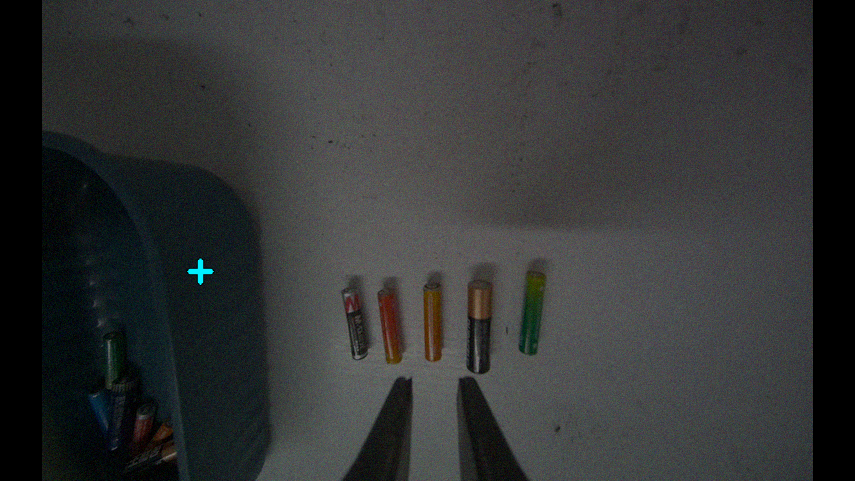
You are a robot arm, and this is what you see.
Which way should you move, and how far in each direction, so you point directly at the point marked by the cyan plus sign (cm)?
Left by 11cm / up by 2cm
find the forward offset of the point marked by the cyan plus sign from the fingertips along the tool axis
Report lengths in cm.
Approximately 5cm
